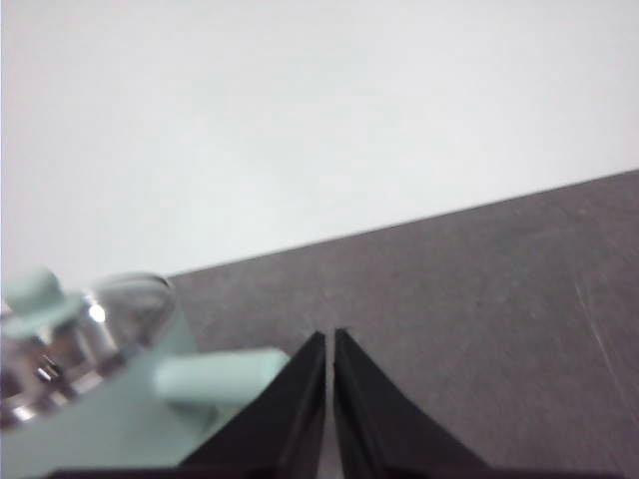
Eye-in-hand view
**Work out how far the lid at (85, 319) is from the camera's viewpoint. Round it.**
31 cm

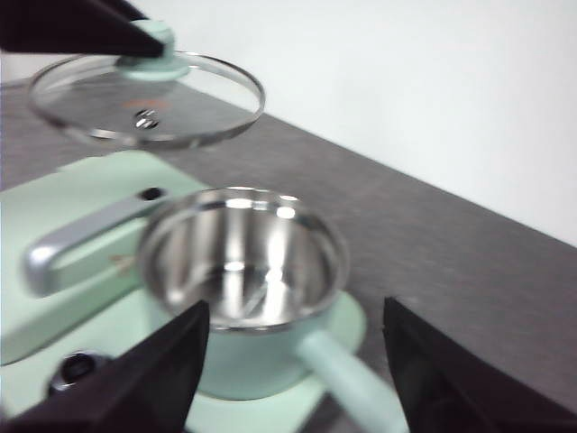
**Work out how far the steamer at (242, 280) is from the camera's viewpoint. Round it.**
37 cm

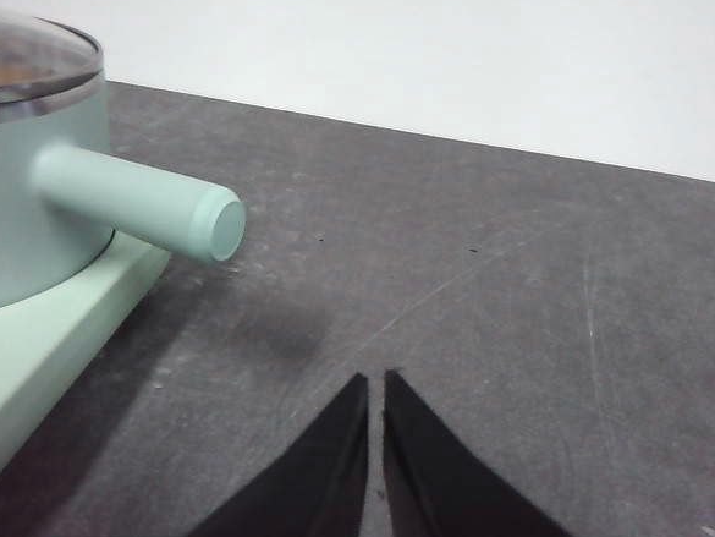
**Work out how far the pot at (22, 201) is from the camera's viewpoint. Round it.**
23 cm

